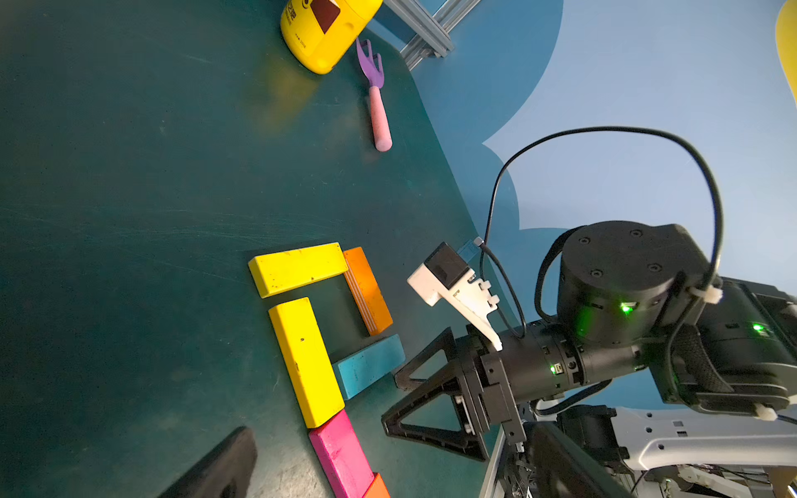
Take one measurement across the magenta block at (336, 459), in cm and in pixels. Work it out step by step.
Real size ≈ 3.1 cm
Opposite edges: (322, 466), (361, 449)
Size in the image = √((361 − 322)² + (466 − 449)²) = 43 px
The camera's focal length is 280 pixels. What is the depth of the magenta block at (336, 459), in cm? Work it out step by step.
Distance = focal length × real size / size in the image = 280 × 3.1 / 43 = 20.2 cm
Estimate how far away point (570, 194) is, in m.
0.566
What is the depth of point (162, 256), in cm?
17.1
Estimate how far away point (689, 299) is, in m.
0.163
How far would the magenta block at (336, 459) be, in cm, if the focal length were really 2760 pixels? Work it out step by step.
Distance = focal length × real size / size in the image = 2760 × 3.1 / 43 = 199.0 cm
